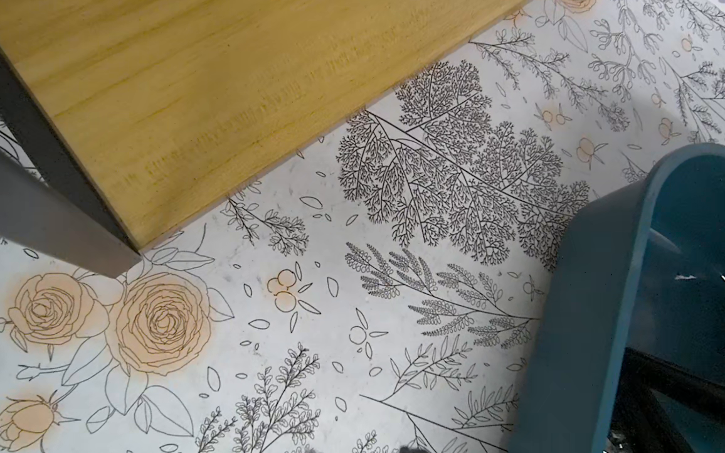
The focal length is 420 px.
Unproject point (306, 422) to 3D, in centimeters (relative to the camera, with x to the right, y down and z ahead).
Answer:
(-2.5, 8.0, 18.2)

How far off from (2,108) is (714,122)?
0.398 meters

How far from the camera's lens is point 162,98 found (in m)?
0.177

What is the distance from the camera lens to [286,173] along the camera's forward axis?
0.198 metres

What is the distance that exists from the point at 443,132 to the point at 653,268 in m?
0.147

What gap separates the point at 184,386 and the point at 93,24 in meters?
0.146

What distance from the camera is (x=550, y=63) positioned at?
0.257 metres

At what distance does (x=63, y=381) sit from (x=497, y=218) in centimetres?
20.7

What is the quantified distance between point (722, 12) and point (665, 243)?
0.183 meters

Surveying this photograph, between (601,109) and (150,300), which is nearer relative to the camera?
(150,300)

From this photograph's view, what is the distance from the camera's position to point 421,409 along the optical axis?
0.198 meters

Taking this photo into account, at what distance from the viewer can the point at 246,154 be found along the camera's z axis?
0.183m

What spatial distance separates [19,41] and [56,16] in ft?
0.055

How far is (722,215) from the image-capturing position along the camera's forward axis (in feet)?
0.756

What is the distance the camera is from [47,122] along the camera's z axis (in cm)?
16.1

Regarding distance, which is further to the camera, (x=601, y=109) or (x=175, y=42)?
(x=601, y=109)

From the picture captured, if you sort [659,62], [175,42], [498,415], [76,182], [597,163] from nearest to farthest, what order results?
[76,182]
[175,42]
[498,415]
[597,163]
[659,62]

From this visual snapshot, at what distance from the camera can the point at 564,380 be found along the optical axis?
179 mm

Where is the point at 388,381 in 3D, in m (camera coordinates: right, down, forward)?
(0.012, 0.067, 0.196)

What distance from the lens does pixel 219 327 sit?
0.585 ft

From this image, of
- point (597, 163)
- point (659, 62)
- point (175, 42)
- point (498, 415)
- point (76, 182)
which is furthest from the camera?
point (659, 62)

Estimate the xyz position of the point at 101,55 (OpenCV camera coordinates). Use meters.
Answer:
(-0.108, -0.066, 0.173)

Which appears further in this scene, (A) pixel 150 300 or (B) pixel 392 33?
(B) pixel 392 33
